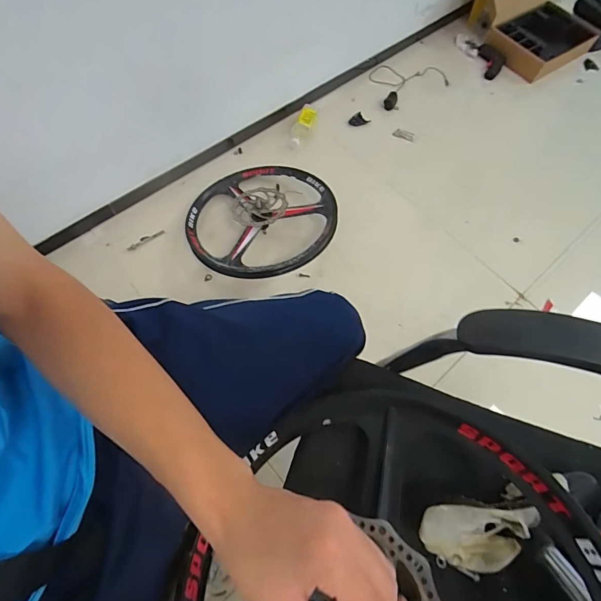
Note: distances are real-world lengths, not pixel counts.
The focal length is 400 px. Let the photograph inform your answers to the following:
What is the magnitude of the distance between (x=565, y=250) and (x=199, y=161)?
1.137m

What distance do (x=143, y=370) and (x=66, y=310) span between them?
0.245 feet

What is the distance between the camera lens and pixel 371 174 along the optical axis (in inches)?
51.46

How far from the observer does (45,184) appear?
91.0cm

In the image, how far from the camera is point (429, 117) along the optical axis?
1429mm

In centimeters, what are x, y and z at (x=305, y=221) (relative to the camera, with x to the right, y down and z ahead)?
(1.5, -23.5, 116.2)

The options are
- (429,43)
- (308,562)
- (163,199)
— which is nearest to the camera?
(308,562)

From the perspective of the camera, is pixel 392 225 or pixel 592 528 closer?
pixel 592 528

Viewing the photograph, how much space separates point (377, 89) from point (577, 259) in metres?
0.893

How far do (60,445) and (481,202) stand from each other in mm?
1252

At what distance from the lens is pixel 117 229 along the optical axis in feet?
3.637

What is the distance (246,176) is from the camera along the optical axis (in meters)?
1.199

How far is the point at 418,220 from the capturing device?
1285 millimetres

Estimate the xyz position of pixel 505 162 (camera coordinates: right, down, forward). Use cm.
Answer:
(67.1, -45.6, 131.5)

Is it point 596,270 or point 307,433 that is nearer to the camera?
point 307,433

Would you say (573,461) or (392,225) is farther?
(392,225)

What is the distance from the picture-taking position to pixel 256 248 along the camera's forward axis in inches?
47.41

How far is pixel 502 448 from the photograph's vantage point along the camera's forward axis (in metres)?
0.395

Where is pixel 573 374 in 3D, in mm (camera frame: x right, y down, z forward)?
(687, 185, 1042)

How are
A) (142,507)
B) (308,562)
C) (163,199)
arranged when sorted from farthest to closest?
(163,199), (142,507), (308,562)

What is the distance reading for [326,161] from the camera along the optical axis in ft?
4.258

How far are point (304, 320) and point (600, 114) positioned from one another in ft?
5.467

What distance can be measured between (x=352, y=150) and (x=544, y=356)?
112.3 centimetres
